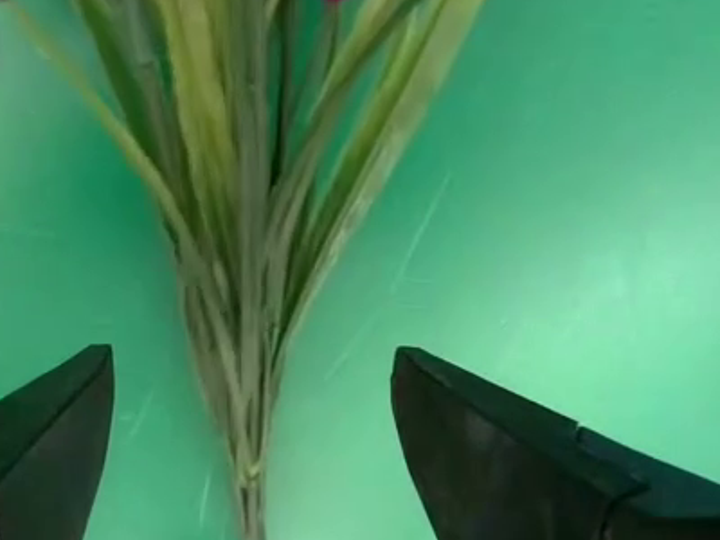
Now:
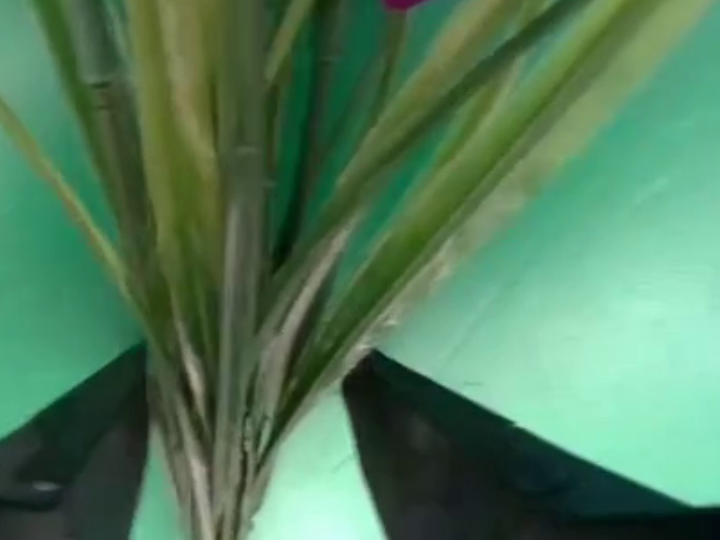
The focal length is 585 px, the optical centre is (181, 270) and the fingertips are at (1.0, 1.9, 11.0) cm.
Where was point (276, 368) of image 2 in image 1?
[279, 268]
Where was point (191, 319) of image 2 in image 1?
[216, 232]
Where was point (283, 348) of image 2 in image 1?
[283, 251]
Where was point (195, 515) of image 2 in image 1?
[229, 402]
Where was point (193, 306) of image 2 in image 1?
[217, 222]
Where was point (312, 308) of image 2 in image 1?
[300, 216]
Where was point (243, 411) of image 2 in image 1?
[260, 301]
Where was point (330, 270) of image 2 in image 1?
[310, 184]
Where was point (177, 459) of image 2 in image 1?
[207, 363]
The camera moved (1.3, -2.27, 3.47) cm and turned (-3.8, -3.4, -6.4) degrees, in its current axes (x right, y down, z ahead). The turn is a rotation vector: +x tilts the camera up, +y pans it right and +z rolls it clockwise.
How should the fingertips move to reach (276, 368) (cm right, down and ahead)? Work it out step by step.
Match in image 1: (279, 268)
Lens distortion: small
With the camera's turn undone = (279, 268) rotated by (3.8, 3.4, 6.4) degrees = (317, 242)
Parallax in y = 242 - 368 = -126 px
Pixels from centre = 242 - 270 = -28 px
Depth = (focal length * move down - pixels from centre * move ahead) / parallax = (585 * (-2.27) - (-28) * 3.47) / (-126) = (-1327.95 - (-97.16)) / (-126) = -1230.79 / (-126) = 9.8 cm
Right of the camera = (x - centre x) * depth / focal length = (276 - 181) * 9.8 / 585 = 1.6 cm
Down from the camera = (y - centre y) * depth / focal length = (368 - 270) * 9.8 / 585 = 1.6 cm
From the fingertips = (right, down, depth) - fingertips = (1.6, 1.6, 9.8) - (1.0, 1.9, 11.0) = (0.6, -0.3, -1.2) cm
Between the fingers? yes
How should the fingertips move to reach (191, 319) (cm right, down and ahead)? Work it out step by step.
Match in image 1: (216, 232)
Lens distortion: small
With the camera's turn undone = (216, 232) rotated by (3.8, 3.4, 6.4) degrees = (258, 199)
Parallax in y = 199 - 319 = -120 px
Pixels from centre = 199 - 270 = -71 px
Depth = (focal length * move down - pixels from centre * move ahead) / parallax = (585 * (-2.27) - (-71) * 3.47) / (-120) = (-1327.95 - (-246.37)) / (-120) = -1081.58 / (-120) = 9.0 cm
Right of the camera = (x - centre x) * depth / focal length = (191 - 181) * 9.0 / 585 = 0.2 cm
Down from the camera = (y - centre y) * depth / focal length = (319 - 270) * 9.0 / 585 = 0.8 cm
From the fingertips = (right, down, depth) - fingertips = (0.2, 0.8, 9.0) - (1.0, 1.9, 11.0) = (-0.8, -1.1, -2.0) cm
Between the fingers? maybe
